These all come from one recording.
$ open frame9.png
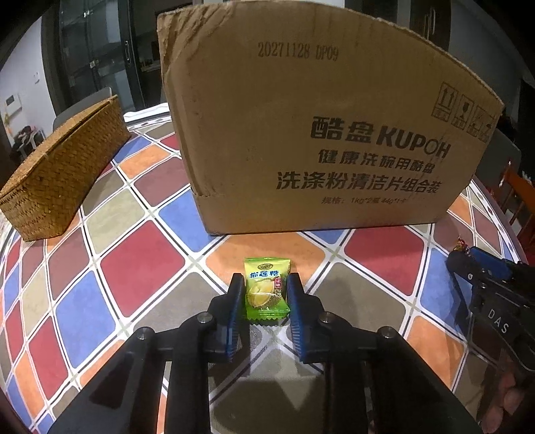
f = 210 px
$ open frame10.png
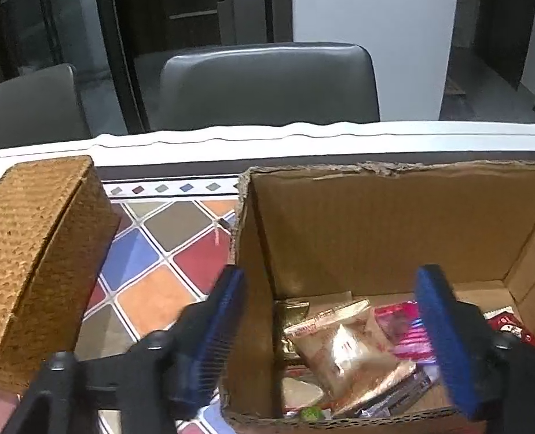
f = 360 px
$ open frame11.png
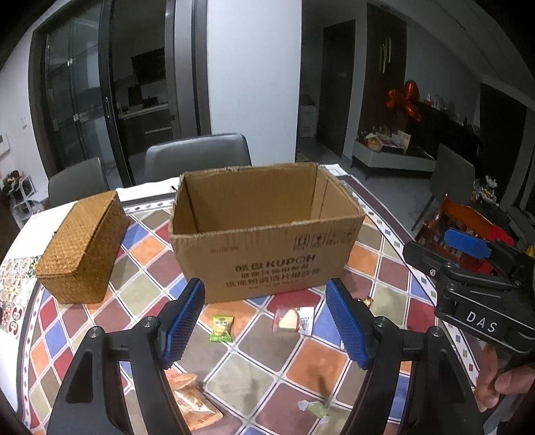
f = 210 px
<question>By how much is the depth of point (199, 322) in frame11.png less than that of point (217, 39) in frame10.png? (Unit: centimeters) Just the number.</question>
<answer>264.5</answer>
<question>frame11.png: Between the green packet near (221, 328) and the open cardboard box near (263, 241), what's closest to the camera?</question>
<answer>open cardboard box</answer>
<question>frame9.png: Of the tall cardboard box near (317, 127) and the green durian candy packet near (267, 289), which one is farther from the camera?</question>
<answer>green durian candy packet</answer>
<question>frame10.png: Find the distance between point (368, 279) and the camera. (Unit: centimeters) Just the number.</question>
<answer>28.3</answer>
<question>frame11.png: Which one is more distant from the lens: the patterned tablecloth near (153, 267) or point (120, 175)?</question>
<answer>point (120, 175)</answer>
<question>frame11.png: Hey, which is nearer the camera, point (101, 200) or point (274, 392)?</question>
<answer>point (274, 392)</answer>
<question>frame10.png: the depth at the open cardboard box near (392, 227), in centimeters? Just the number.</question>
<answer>23.7</answer>
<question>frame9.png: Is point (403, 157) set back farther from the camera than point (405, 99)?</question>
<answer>yes</answer>
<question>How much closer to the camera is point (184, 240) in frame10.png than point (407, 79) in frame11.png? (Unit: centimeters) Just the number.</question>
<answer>126.0</answer>
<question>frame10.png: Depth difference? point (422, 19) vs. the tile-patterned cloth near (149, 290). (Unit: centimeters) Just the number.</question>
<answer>67.8</answer>
